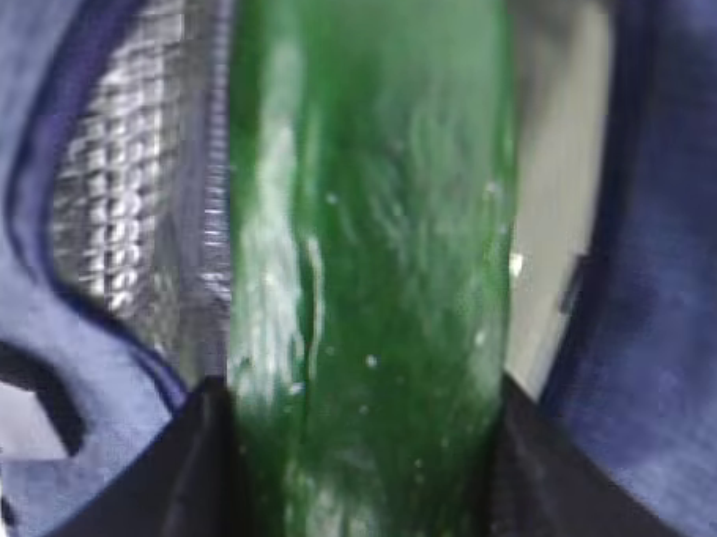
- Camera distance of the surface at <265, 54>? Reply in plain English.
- 0.081 m.
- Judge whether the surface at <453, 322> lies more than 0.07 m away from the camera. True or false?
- True.
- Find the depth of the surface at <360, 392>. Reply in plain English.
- I'd estimate 0.086 m.
